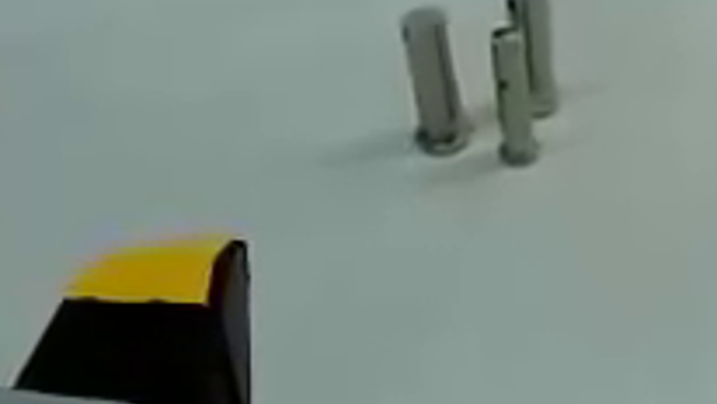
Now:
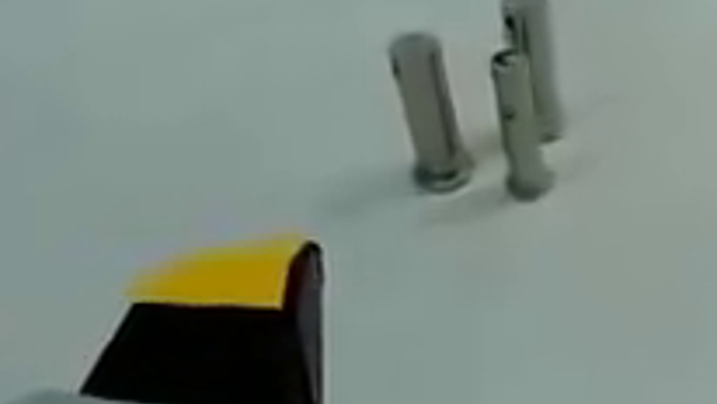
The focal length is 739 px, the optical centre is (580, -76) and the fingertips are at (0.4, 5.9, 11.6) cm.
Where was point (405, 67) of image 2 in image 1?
[414, 37]
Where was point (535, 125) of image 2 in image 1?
[529, 102]
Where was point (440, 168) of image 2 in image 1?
[440, 133]
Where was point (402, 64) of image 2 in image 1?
[411, 33]
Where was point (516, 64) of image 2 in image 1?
[514, 42]
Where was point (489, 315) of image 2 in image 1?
[472, 268]
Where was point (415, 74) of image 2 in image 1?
[422, 45]
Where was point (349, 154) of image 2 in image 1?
[354, 119]
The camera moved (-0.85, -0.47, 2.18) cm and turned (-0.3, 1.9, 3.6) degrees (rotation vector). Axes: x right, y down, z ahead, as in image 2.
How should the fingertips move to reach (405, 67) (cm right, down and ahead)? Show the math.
Same point in image 1: (414, 37)
Lens distortion: too large to triangulate
Estimated depth ≈ 26.1 cm
Right of the camera ≈ -6.4 cm
Down from the camera ≈ 5.2 cm
Offset = (right, down, depth) − fingertips = (-6.4, 5.2, 26.1) − (0.4, 5.9, 11.6) = (-6.8, -0.7, 14.5) cm
Between the fingers? no
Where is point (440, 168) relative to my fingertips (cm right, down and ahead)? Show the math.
Same point in image 1: (440, 133)
Lens distortion: too large to triangulate
Estimated depth ≈ 27.9 cm
Right of the camera ≈ -5.6 cm
Down from the camera ≈ 9.7 cm
Offset = (right, down, depth) − fingertips = (-5.6, 9.7, 27.9) − (0.4, 5.9, 11.6) = (-6.0, 3.8, 16.3) cm
Between the fingers? no
